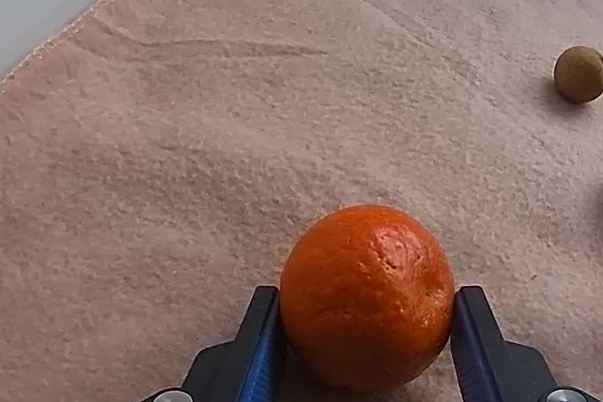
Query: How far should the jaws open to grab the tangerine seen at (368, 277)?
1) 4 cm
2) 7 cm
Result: 1)
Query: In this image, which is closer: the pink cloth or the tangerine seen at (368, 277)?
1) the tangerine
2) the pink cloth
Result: 1)
